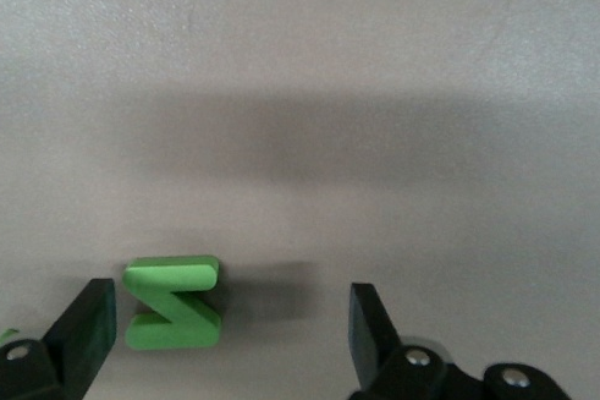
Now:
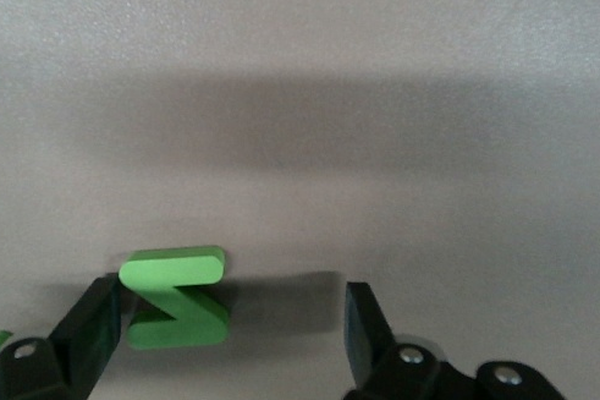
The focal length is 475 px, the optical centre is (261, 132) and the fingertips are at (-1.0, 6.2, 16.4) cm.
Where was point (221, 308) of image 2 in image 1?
[214, 314]
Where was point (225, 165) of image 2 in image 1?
[222, 182]
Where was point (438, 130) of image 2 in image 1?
[420, 153]
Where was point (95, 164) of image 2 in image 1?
[103, 177]
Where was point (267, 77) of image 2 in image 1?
[262, 101]
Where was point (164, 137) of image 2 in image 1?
[166, 154]
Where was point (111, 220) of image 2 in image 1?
[115, 229]
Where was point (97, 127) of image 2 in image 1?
[105, 144]
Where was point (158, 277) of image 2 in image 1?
[156, 283]
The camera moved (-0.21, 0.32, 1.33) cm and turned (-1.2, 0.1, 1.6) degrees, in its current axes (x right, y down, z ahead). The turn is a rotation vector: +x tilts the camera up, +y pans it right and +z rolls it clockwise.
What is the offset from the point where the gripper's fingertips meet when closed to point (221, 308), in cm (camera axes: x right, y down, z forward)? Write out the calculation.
In image 1: (214, 314)
Lens distortion: small
With the camera's turn undone = (214, 314) rotated by (1.2, -0.1, -1.6) degrees = (218, 304)
Parallax in y = 304 - 308 = -4 px, too small to triangulate
Depth ≈ 15.3 cm
Right of the camera = (x - centre x) · depth / focal length = (221 - 261) · 15.3 / 475 = -1.3 cm
Down from the camera = (y - centre y) · depth / focal length = (308 - 132) · 15.3 / 475 = 5.7 cm
Offset = (right, down, depth) - fingertips = (-1.3, 5.7, 15.3) - (-1.0, 6.2, 16.4) = (-0.3, -0.5, -1.1) cm
Between the fingers? yes
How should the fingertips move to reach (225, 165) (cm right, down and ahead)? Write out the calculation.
In image 1: (222, 182)
Lens distortion: small
With the camera's turn undone = (222, 182) rotated by (1.2, -0.1, -1.6) degrees = (223, 173)
Parallax in y = 173 - 165 = 8 px, too small to triangulate
Depth ≈ 14.9 cm
Right of the camera = (x - centre x) · depth / focal length = (225 - 261) · 14.9 / 475 = -1.1 cm
Down from the camera = (y - centre y) · depth / focal length = (165 - 132) · 14.9 / 475 = 1.0 cm
Offset = (right, down, depth) - fingertips = (-1.1, 1.0, 14.9) - (-1.0, 6.2, 16.4) = (-0.1, -5.2, -1.5) cm
Between the fingers? no
